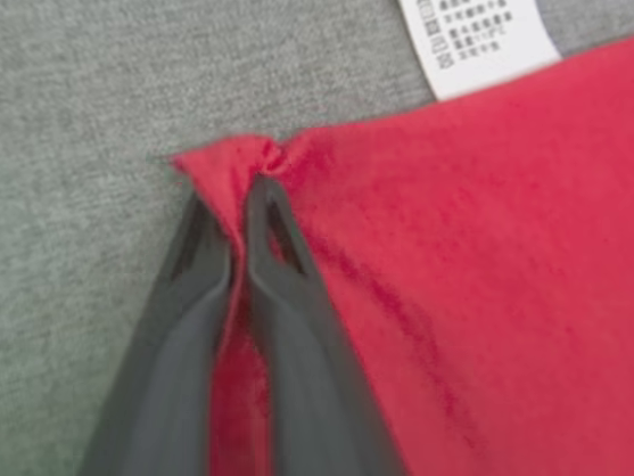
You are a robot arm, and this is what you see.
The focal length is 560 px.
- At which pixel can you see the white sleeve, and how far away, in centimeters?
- Not in view
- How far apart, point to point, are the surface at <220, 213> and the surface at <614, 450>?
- Approximately 7.7 cm
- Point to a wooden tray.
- No wooden tray in view
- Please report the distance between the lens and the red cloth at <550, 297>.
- Approximately 10.3 cm
